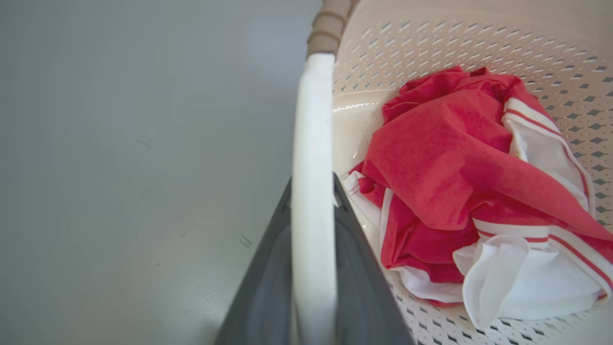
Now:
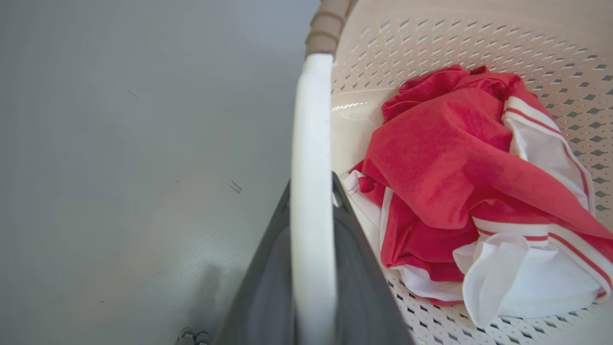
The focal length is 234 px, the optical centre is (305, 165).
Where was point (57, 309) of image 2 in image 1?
out of view
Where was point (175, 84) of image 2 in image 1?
[195, 121]
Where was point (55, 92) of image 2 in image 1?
[72, 125]
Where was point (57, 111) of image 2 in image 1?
[73, 144]
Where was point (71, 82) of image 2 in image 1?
[90, 115]
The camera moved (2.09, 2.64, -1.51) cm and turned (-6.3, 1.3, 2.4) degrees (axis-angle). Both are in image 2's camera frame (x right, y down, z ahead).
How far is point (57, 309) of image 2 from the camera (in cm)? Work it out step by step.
In image 1: out of view, so can't triangulate
Estimated depth ≈ 27.9 cm
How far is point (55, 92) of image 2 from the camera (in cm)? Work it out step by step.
In image 1: (72, 125)
Lens distortion: too large to triangulate
Estimated depth ≈ 29.8 cm
